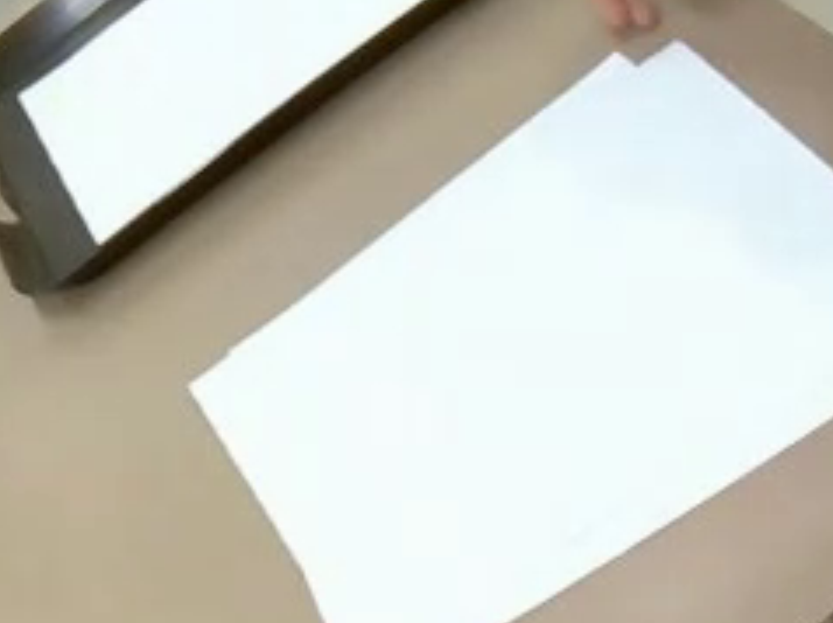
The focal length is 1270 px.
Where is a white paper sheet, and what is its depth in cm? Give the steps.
Pixel: (649, 295)
Edge pixels: (276, 527), (828, 168)
Apparent span = sqrt((828 - 276)^2 + (527 - 168)^2) = 658 px
Actual span ≈ 31.6 cm
Depth = focal length * actual span / apparent span = 1270 * 31.6 / 658 = 61.0 cm
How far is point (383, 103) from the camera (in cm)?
73.4
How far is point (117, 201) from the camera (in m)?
0.778
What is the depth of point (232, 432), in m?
0.641
